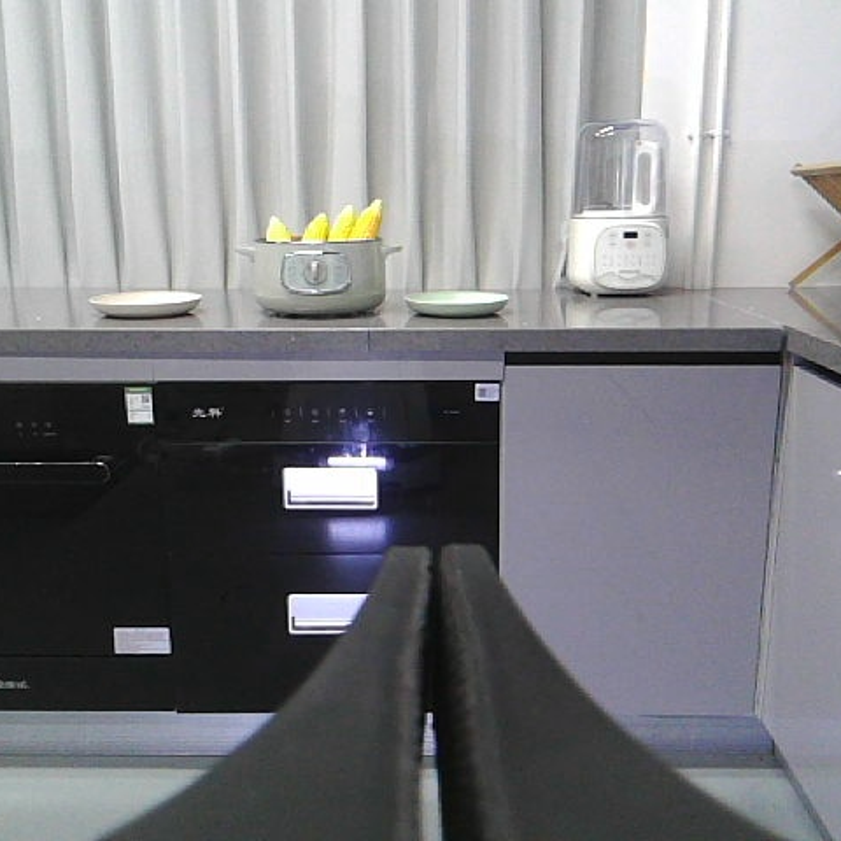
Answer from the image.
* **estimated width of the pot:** 0.13 metres
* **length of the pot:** 0.24 metres
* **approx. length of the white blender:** 0.37 metres
